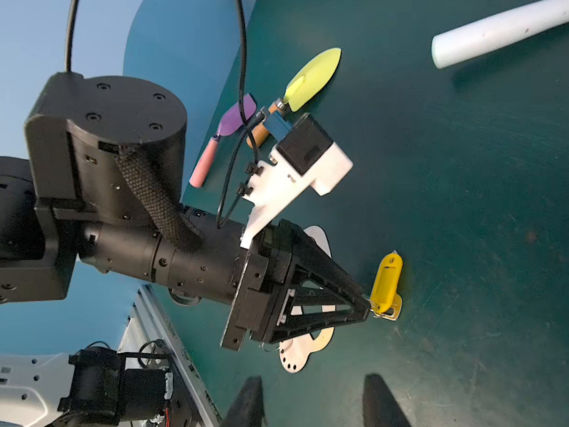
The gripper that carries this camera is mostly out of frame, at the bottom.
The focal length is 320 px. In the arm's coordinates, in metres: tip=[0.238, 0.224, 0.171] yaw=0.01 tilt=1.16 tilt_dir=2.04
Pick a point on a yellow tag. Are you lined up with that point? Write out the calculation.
Yellow tag: pixel (387, 277)
Spot straight below the gripper: (490, 390)
Error right in the image ≈ -0.056 m
Error up in the image ≈ 0.078 m
Image right, in the arm's axes = (cos(yaw), sin(yaw)) = (cos(0.01), sin(0.01)) = (1.000, 0.010)
Image up, in the arm's axes = (-sin(yaw), cos(yaw)) = (-0.010, 1.000)
Move = error right × image right + error up × image up = -0.056 × (1.000, 0.010) + 0.078 × (-0.010, 1.000) = (-0.057, 0.077) m
Target = tip + move = (0.238, 0.224) + (-0.057, 0.077) = (0.181, 0.301) m
Distance to move = √((-0.057)² + 0.077²) = 0.096 m
Lined up (within 0.02 m)? 0.096 ≥ 0.02, so no
